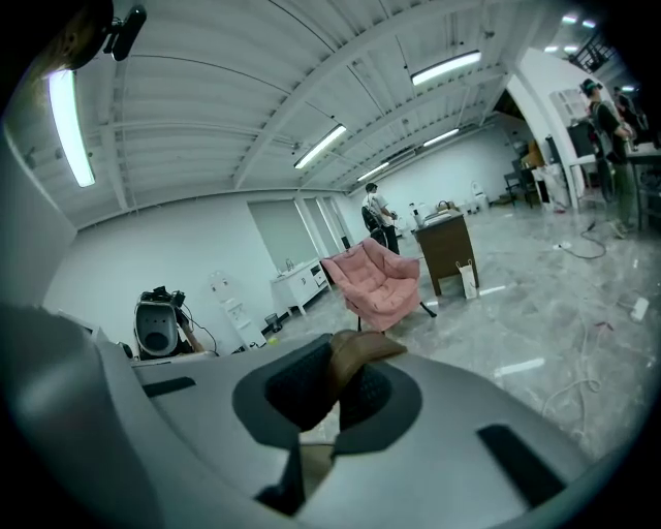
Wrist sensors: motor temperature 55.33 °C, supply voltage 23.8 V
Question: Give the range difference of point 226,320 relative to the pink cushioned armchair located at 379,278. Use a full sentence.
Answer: The depth of point 226,320 exceeds that of the pink cushioned armchair located at 379,278 by 59 centimeters.

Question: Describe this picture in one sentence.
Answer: A wide-angle view of a bright white workshop-like room with a shiny floor, a pink armchair near the middle, a desk behind it, and people standing further back.

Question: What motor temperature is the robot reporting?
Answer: 55.33 °C

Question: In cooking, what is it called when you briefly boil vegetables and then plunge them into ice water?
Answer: Blanching

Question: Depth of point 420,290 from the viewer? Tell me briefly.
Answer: Point 420,290 lies at roughly 172 centimeters from the camera.

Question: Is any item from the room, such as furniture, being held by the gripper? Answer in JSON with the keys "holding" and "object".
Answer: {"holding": false, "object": null}

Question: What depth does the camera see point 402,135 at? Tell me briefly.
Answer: Point 402,135 appears at a camera distance of 332 centimeters.

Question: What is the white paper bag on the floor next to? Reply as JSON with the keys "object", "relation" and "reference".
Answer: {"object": "white paper bag", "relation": "next to", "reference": "brown desk"}

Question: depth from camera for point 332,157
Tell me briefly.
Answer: The distance from the camera to point 332,157 is 323 centimeters.

